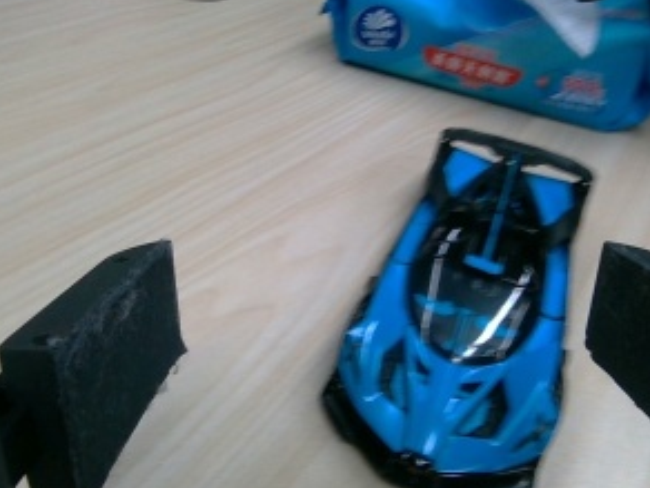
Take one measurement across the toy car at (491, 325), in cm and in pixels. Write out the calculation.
Actual span ~ 6.3 cm
Opposite edges: (374, 283), (562, 351)
Span in pixels = sqrt((562 - 374)**2 + (351 - 283)**2) = 200 px
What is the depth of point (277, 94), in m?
0.30
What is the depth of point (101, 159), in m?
0.23
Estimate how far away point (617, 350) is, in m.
0.09
